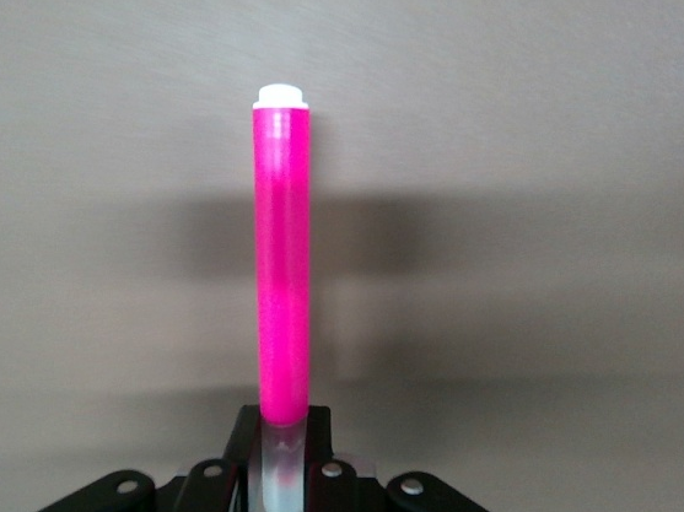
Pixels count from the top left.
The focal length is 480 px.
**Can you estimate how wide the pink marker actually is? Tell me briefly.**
The pink marker: about 0.014 meters.

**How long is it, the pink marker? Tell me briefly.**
around 0.094 meters

